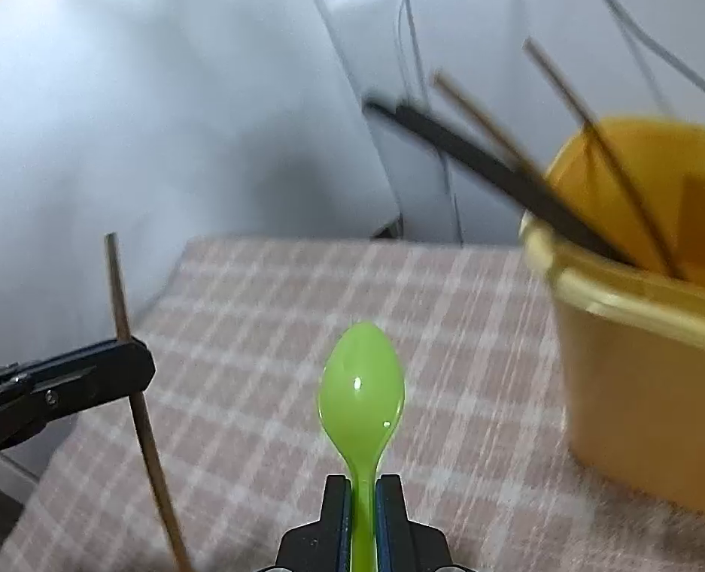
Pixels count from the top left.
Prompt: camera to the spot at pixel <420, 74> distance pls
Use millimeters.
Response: ~450 mm

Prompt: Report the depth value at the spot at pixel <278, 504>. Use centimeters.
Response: ~24.3 cm

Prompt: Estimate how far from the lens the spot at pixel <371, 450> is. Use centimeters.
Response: ~12.0 cm

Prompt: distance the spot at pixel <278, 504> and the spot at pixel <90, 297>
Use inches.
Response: ~13.1 in

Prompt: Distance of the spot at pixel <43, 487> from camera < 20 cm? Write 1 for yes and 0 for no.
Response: 0

